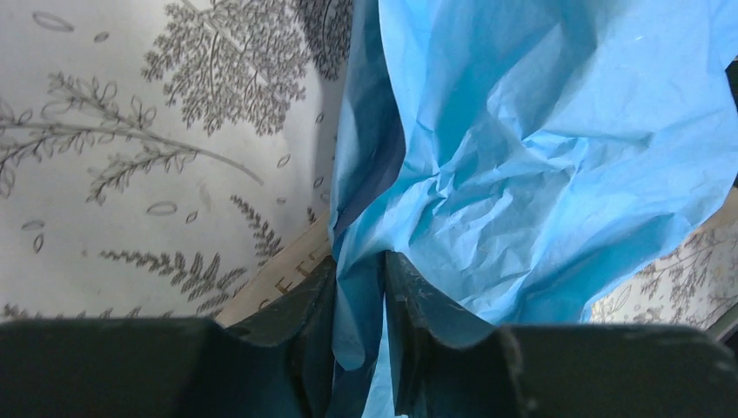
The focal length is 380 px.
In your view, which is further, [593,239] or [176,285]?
[593,239]

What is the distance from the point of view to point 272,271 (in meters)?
0.141

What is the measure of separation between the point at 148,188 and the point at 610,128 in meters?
0.172

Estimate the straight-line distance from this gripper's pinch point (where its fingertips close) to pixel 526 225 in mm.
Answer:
68

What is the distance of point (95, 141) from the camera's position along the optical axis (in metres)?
0.112

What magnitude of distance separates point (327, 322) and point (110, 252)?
0.079 metres

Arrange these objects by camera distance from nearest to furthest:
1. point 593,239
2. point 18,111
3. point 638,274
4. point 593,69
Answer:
point 18,111 → point 593,69 → point 593,239 → point 638,274

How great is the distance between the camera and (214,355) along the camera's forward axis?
0.116 ft

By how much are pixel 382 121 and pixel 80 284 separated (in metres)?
0.114

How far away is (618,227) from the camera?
0.181m

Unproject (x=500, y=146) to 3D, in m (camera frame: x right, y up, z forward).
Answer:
(0.050, 0.026, 0.144)

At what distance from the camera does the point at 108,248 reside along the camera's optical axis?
0.385 ft

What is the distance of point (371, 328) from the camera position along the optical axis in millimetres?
140

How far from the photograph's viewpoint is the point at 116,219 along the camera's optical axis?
0.384 ft

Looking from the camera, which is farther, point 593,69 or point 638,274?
point 638,274

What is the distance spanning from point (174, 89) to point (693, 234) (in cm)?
34.5

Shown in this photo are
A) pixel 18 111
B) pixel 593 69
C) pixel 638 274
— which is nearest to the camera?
pixel 18 111

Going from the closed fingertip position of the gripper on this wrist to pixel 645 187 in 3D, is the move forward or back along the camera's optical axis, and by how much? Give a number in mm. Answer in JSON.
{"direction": "forward", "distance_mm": 25}

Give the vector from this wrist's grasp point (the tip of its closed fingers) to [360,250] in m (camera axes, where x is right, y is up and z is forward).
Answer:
(-0.001, 0.005, -0.015)

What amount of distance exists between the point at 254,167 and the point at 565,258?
14.8cm

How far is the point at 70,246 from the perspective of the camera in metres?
0.113

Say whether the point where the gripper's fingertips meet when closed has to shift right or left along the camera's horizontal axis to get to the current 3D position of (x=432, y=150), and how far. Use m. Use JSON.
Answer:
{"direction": "right", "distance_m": 0.026}

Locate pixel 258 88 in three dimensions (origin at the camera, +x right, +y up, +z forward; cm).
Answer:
(-3.9, 4.4, 13.0)

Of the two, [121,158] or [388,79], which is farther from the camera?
[388,79]

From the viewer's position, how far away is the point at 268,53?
0.427 feet

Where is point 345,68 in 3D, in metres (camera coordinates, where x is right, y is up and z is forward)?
(-0.010, 0.055, 0.143)
